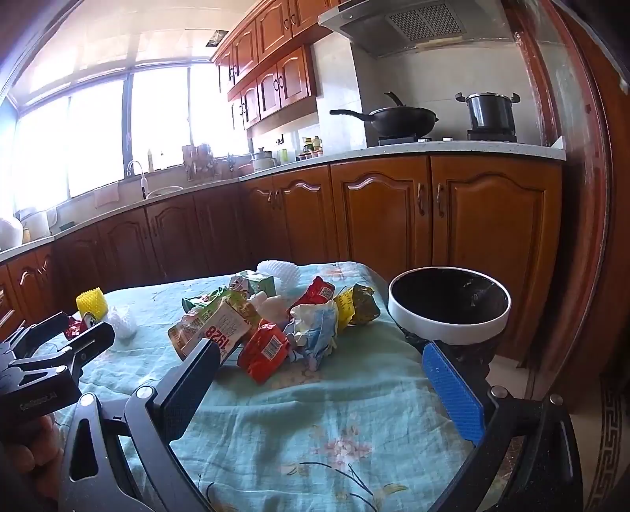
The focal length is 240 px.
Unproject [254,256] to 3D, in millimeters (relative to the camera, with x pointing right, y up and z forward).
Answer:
(-492, 102, 1782)

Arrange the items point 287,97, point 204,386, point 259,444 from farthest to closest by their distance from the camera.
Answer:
point 287,97 → point 259,444 → point 204,386

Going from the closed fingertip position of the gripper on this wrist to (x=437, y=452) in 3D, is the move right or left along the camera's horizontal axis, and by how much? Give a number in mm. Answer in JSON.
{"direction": "right", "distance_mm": 93}

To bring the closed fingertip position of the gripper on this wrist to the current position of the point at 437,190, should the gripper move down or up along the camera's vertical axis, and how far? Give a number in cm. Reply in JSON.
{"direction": "up", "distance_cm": 29.8}

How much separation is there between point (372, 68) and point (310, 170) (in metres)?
0.80

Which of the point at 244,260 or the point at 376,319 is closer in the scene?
the point at 376,319

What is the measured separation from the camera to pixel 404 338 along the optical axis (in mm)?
282

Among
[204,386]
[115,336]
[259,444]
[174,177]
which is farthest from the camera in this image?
[174,177]

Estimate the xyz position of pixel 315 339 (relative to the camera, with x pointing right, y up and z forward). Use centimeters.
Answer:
(-0.5, -7.1, 24.5)

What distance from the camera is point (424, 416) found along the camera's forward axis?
174 millimetres

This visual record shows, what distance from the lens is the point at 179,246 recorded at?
4.728 feet

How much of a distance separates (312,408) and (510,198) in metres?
0.75

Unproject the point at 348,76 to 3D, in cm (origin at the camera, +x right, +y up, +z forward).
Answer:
(15.6, 107.7, 102.9)

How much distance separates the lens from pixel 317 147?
161.9 centimetres

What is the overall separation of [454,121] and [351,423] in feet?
4.51

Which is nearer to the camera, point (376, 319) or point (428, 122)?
point (376, 319)

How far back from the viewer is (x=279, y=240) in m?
1.47

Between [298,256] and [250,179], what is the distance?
0.65 m

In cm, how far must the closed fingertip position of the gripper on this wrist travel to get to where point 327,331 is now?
13.0

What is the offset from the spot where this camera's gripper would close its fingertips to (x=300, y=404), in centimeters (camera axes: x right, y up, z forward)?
(-2.1, -9.2, 8.0)

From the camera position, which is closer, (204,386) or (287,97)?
(204,386)

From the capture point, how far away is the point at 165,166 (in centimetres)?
165.8

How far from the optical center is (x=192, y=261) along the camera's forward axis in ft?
4.99

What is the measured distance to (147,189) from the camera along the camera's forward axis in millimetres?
1486

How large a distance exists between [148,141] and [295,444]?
2.43 m

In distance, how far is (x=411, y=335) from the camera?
28.8cm

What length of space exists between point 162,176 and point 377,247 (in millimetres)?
1780
